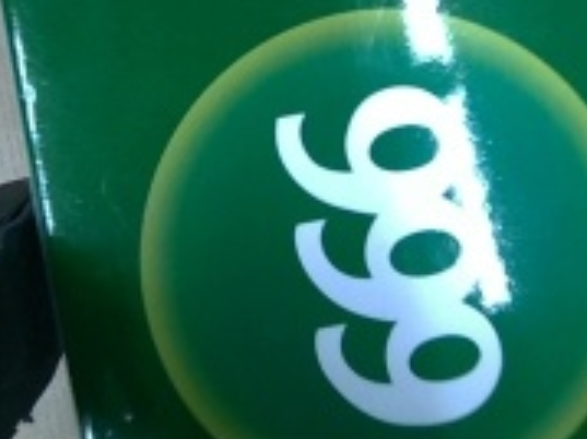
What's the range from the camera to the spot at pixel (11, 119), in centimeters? The spot at pixel (11, 119) sits 15.2 cm from the camera.
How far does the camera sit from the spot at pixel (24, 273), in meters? From where the picture was taken, the spot at pixel (24, 273) is about 0.081 m away.
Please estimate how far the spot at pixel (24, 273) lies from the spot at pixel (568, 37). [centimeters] The vector from the spot at pixel (24, 273) to the spot at pixel (568, 37) has a length of 6.6 cm.
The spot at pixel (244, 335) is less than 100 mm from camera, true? yep
